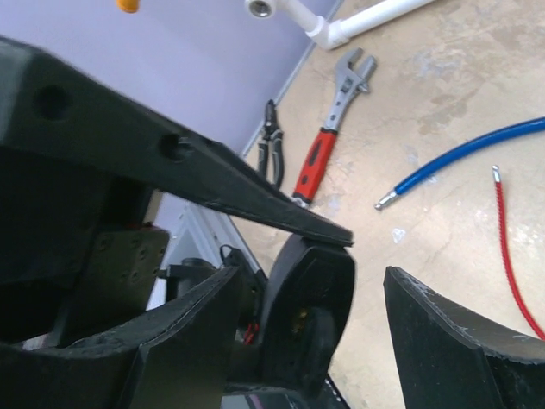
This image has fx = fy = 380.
Where does the red handle sit laterally compared with the fingertips?

0.2in to the right to line up with the red handle.

How far ahead of the fingertips is the red handle, measured along the gripper's pointing direction?

I'd say 12.9in.

